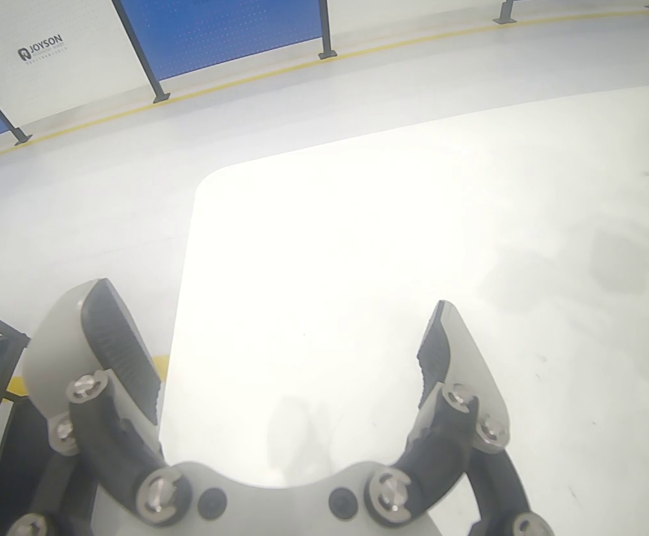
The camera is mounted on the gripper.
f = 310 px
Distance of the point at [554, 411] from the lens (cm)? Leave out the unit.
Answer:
21.7
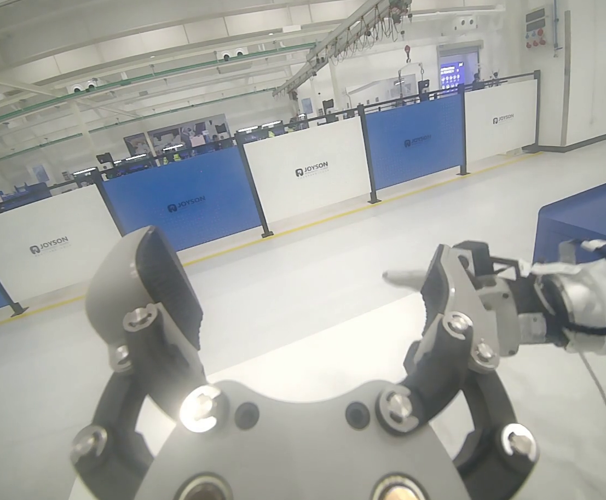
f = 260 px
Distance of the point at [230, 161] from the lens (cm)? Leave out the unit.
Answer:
272.1
